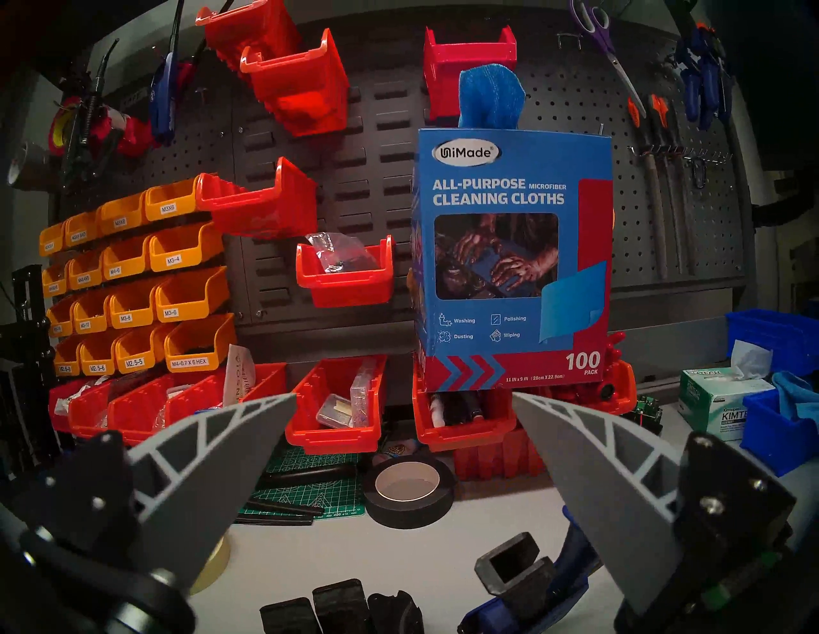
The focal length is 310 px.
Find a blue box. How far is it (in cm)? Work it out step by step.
Pixel: (513, 221)
Edge pixels: (507, 387), (515, 130)
Span in pixels = sqrt((515 - 507)**2 + (387 - 130)**2) = 257 px
Real span ~ 23.3 cm
Distance from the camera = focal length * real span / span in pixels = 310 * 23.3 / 257 = 28.1 cm
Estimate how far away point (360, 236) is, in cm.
48.0
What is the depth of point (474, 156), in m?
0.26
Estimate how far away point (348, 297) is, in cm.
34.2
